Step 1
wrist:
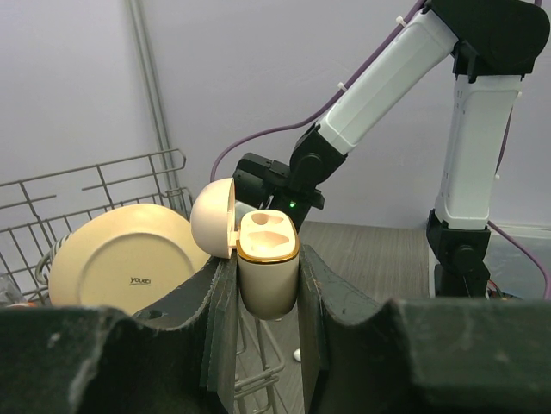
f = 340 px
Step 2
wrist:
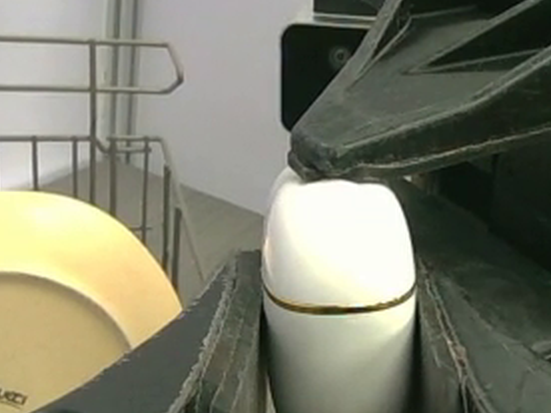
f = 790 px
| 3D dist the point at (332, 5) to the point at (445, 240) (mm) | 105 |
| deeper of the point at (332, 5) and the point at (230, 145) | point at (230, 145) |
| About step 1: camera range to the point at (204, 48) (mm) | 832 |
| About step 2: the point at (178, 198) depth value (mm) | 562 |
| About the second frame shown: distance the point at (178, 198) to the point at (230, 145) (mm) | 383 |
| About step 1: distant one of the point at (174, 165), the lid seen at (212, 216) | point at (174, 165) |
